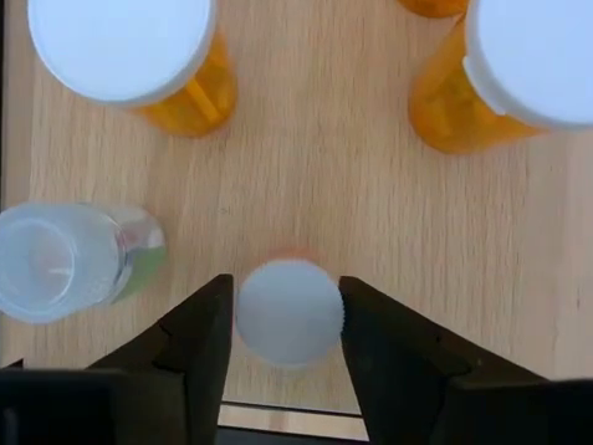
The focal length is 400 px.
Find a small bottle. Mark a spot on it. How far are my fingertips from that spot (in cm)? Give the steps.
Where the fingertips would meet: at (288, 296), depth: about 11.0 cm
Small bottle: at (287, 308), depth: about 9.1 cm
Forward = object depth - fingertip depth = 9.1 - 11.0 = -1.9 cm
Right of the fingertips: about -0.2 cm
Down from the fingertips: about 0.0 cm
Total distance = sqrt(forward^2 + right^2 + down^2) = sqrt((-1.9)^2 + (-0.2)^2 + 0.0^2) = 1.9 cm
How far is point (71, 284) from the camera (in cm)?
9.2
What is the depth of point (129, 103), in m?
0.094
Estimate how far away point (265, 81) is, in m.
0.154
